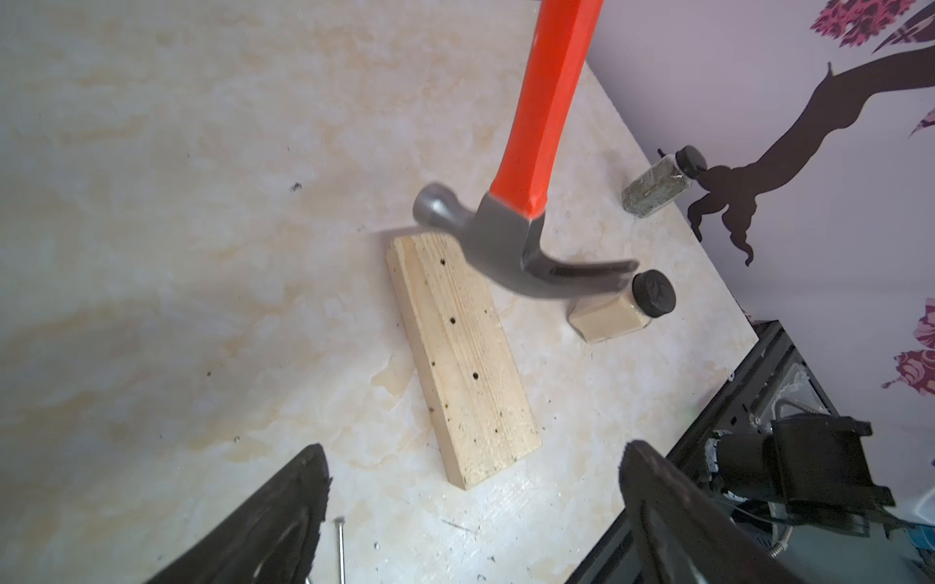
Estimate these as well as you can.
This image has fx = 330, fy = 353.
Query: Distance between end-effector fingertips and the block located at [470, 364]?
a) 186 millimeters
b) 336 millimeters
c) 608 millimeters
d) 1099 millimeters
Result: a)
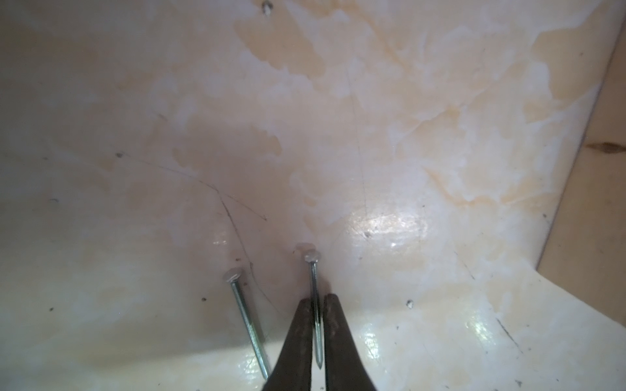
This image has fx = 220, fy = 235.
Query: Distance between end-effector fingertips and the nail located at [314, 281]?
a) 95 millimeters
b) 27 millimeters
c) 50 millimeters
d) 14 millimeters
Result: d)
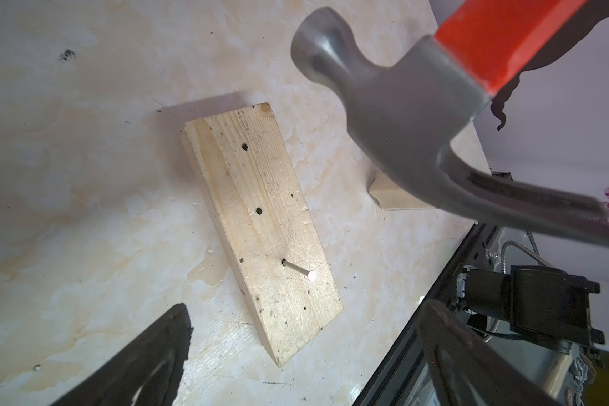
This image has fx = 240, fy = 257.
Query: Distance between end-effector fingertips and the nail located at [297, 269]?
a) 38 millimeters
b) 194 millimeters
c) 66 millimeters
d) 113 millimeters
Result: d)
